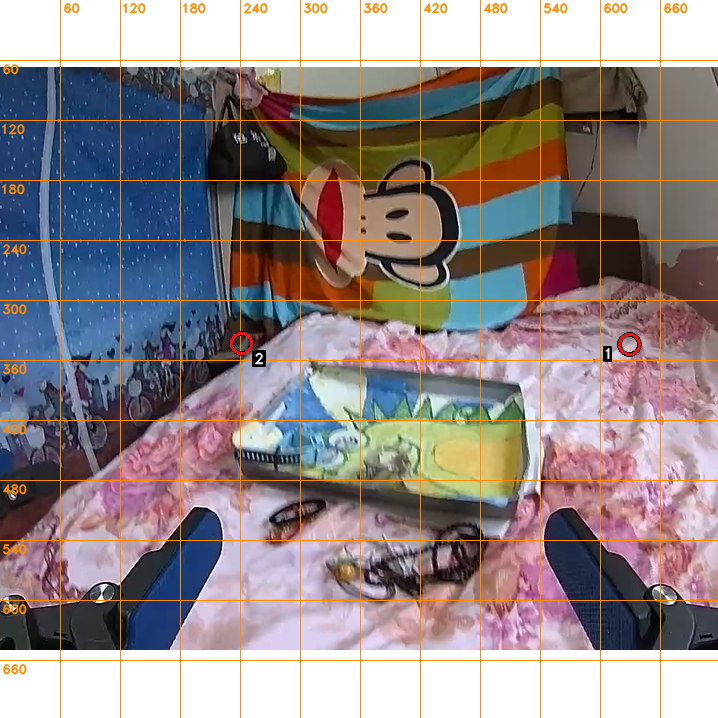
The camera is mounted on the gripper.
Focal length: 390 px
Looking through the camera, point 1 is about 0.88 m away.
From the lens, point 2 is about 1.54 m away.
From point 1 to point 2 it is 1.40 m.
